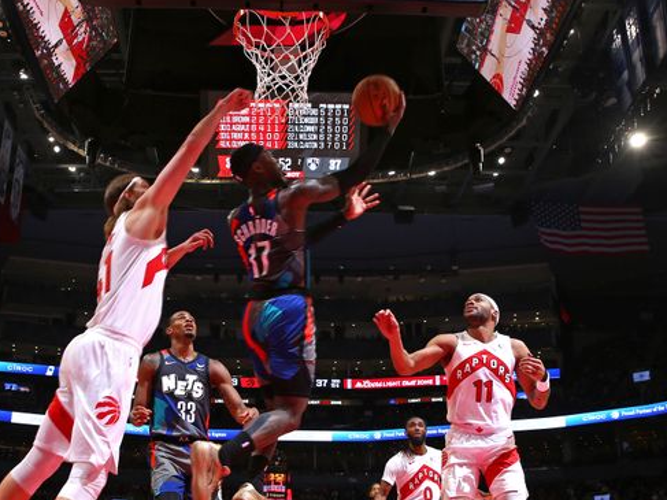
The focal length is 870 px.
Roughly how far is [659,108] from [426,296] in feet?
56.6

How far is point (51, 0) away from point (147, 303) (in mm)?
10012

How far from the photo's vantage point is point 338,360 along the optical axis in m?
36.9

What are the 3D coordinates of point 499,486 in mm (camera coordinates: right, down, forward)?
(1209, 1734, 6342)

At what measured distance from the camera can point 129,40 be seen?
46.3 feet

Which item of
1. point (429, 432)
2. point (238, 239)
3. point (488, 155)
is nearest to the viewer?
point (238, 239)

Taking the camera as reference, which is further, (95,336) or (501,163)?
(501,163)

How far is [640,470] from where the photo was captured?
1366 inches

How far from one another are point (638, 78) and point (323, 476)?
26.5 meters

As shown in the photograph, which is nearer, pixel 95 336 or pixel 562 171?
pixel 95 336

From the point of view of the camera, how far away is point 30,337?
35183mm

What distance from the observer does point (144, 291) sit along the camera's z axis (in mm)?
4458

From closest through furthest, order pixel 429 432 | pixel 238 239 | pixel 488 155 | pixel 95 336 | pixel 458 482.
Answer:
pixel 95 336 < pixel 238 239 < pixel 458 482 < pixel 488 155 < pixel 429 432

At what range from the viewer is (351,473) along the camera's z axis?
3842 cm

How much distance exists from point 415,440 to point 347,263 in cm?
2940

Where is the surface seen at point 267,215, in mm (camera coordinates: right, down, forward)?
(-394, -203, 5167)

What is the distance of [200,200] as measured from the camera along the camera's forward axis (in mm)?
22852

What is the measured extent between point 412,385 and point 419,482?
26717mm

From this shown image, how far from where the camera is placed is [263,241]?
204 inches

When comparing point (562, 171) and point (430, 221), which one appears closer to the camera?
point (562, 171)

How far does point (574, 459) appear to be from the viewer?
36381mm

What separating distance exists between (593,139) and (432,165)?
4.59 m

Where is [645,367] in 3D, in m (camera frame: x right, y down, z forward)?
(12.46, 4.74, 35.34)
